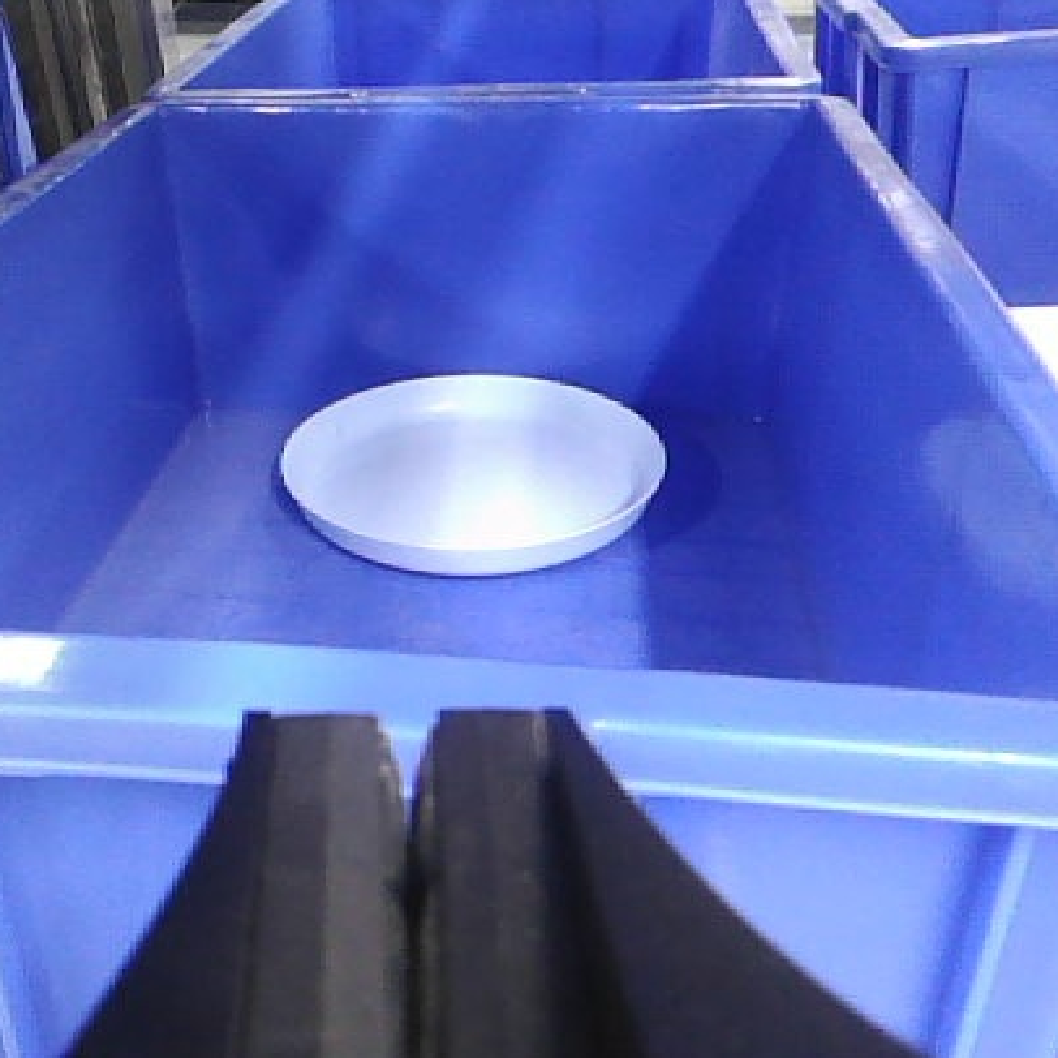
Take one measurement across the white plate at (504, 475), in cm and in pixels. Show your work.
Real span ~ 17.6 cm
Edges: (282, 475), (663, 475)
Span in pixels = 663 - 282 = 381 px
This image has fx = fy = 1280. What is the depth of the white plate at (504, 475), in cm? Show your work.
Depth = focal length * real span / span in pixels = 1280 * 17.6 / 381 = 59.1 cm
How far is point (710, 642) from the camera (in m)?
0.495
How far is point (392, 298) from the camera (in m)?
0.675
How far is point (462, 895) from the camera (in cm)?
8.7
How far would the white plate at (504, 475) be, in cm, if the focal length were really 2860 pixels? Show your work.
Depth = focal length * real span / span in pixels = 2860 * 17.6 / 381 = 132.1 cm
